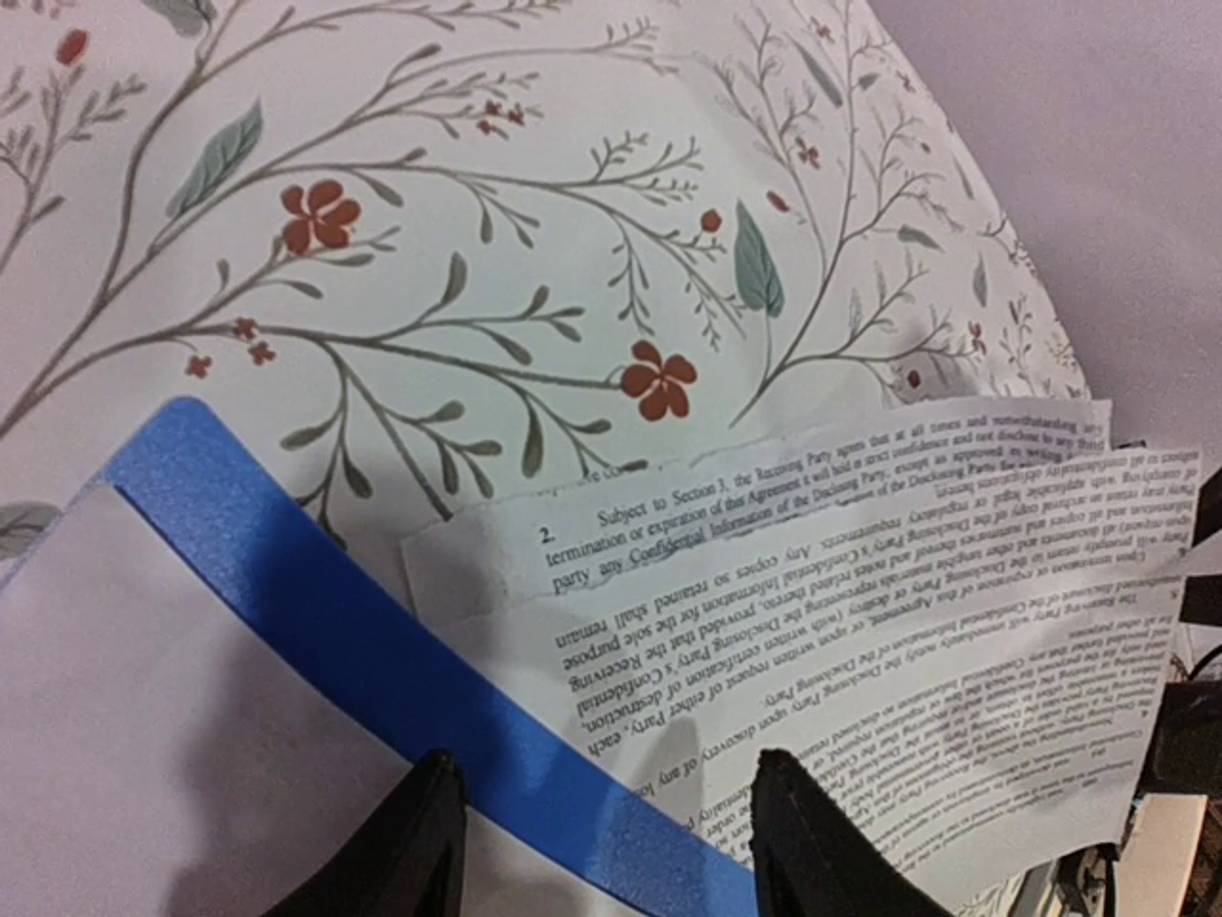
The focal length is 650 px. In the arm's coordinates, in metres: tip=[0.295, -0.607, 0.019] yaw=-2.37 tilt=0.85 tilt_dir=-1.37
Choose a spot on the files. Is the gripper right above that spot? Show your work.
Files: at (860, 612)
Going straight down, the gripper lands at: (558, 764)
Error right in the picture ≈ 0.074 m
Error up in the picture ≈ 0.026 m
Picture right, in the arm's axes = (cos(yaw), sin(yaw)) = (cos(-2.37), sin(-2.37)) = (-0.717, -0.697)
Picture up, in the arm's axes = (-sin(yaw), cos(yaw)) = (0.697, -0.717)
Move = error right · picture right + error up · picture up = 0.074 · (-0.717, -0.697) + 0.026 · (0.697, -0.717) = (-0.035, -0.070) m
New position = tip + move = (0.295, -0.607) + (-0.035, -0.070) = (0.260, -0.677) m
Length of the move = √((-0.035)² + (-0.070)²) = 0.078 m
Lined up (within 0.02 m)? 0.078 ≥ 0.02, so no
